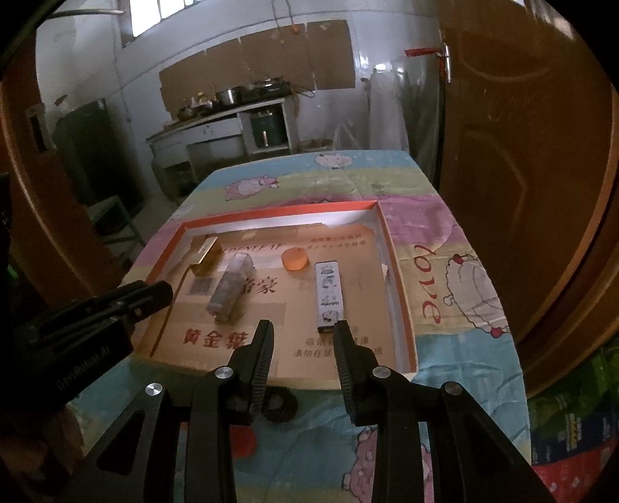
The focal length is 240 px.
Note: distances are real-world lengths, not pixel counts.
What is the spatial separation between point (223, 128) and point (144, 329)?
1.64 meters

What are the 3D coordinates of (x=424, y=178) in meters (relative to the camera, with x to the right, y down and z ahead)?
(0.238, -0.171, 0.411)

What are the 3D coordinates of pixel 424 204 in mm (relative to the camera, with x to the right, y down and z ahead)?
(193, -99, 344)

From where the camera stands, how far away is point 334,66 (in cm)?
143.4

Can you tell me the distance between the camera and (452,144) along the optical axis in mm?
769

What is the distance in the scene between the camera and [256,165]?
1.901 feet

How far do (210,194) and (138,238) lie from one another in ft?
4.43

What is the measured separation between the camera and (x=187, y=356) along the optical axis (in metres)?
0.21

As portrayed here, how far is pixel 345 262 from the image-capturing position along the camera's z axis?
270mm

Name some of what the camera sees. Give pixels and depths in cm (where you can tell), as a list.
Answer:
- orange-rimmed tray [279,215]: 32.9 cm
- long white box [329,296]: 22.7 cm
- black ring [279,404]
- small gold box [207,255]: 29.9 cm
- long dark packet [230,292]: 24.3 cm

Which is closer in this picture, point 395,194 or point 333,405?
point 333,405

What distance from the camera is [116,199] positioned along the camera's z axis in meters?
1.17

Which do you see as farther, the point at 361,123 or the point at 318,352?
the point at 361,123

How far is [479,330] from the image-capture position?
0.18m

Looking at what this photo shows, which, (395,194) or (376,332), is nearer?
(376,332)

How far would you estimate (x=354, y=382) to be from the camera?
7.6 cm

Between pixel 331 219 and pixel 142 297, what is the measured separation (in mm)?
255

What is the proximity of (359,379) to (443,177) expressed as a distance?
1151 mm
